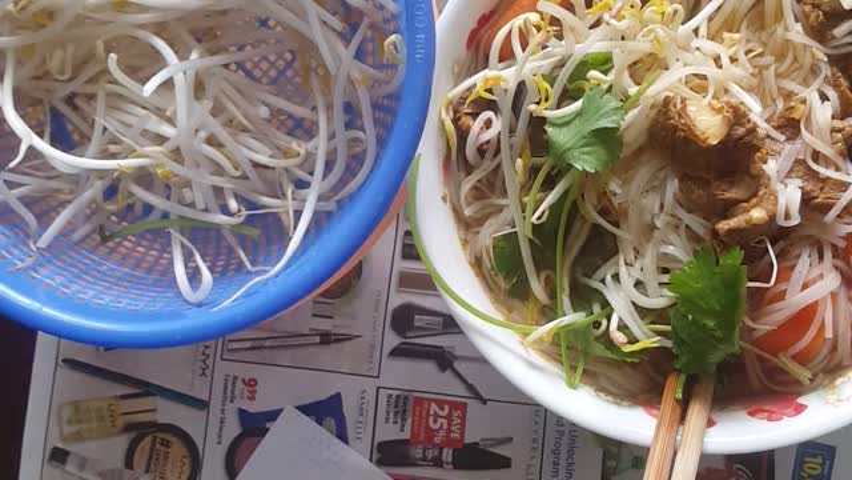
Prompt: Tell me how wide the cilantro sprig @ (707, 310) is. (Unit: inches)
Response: about 1.0 in

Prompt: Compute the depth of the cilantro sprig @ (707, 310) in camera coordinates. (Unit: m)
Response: about 0.523 m

